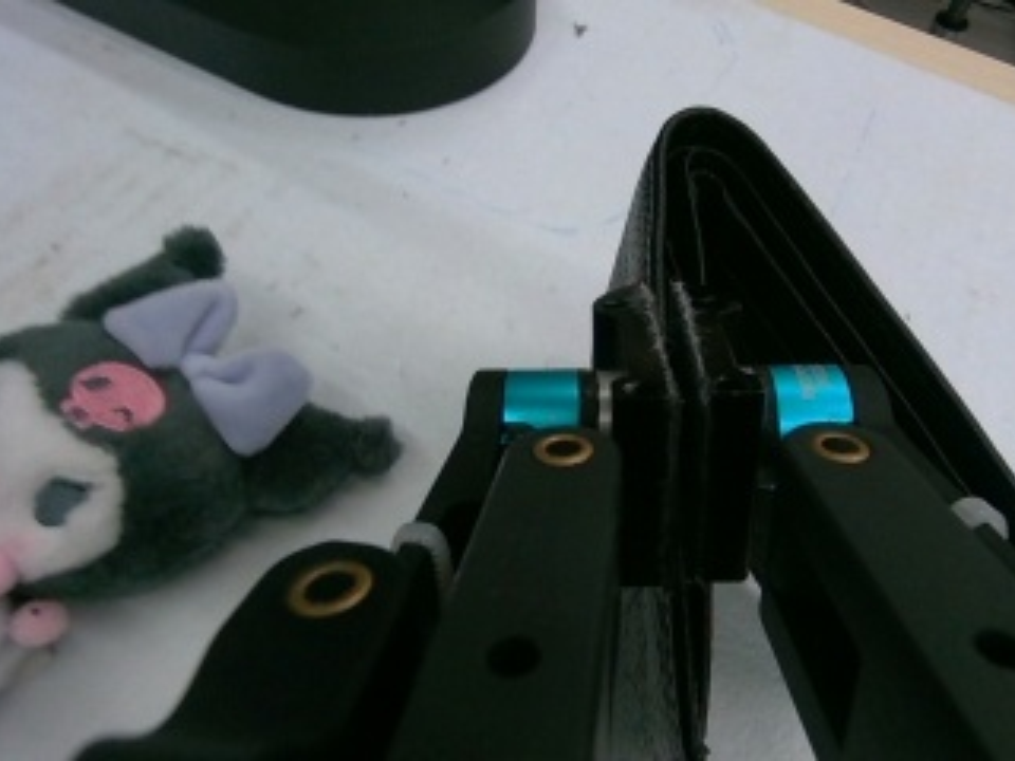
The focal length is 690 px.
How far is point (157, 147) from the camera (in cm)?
26.0
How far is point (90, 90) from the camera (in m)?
0.273
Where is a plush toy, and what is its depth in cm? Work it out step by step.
Position in the image: (122, 439)
Opposite edges: (10, 336), (160, 579)
Size in the image = sqrt((160 - 10)^2 + (579 - 336)^2) = 286 px
True size: about 6.2 cm
Distance from the camera = focal length * true size / size in the image = 690 * 6.2 / 286 = 15.0 cm
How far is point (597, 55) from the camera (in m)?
0.319
